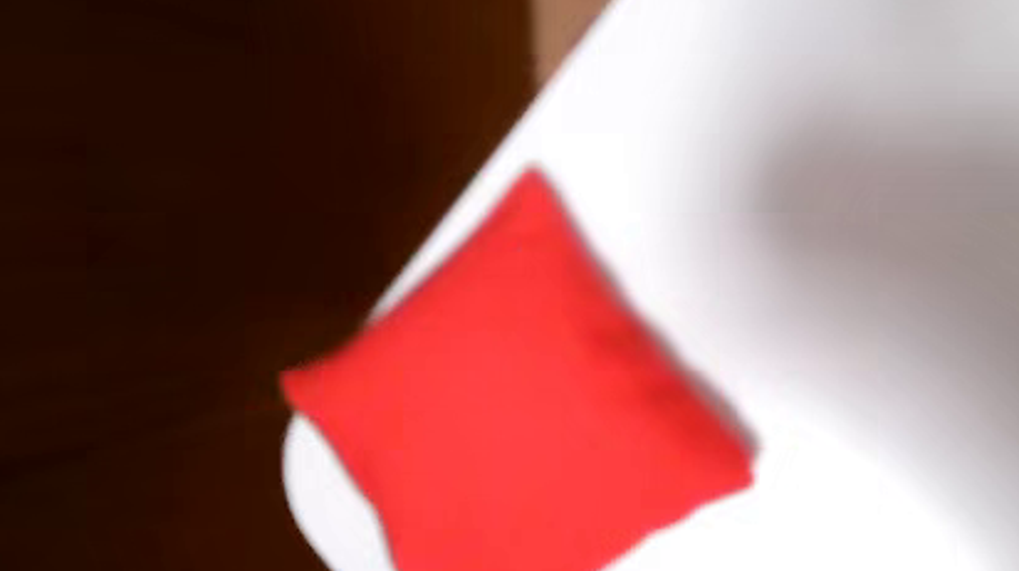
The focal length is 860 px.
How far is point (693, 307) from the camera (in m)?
0.22
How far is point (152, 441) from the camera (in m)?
0.42
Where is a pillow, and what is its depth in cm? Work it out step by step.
Pixel: (515, 421)
Edges: (424, 283), (598, 568)
Size in the image = √((598 − 424)² + (568 − 283)²) = 334 px
Physical size ≈ 8.3 cm
Depth = focal length × physical size ÷ size in the image = 860 × 8.3 ÷ 334 = 21.4 cm
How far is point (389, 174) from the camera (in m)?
0.62
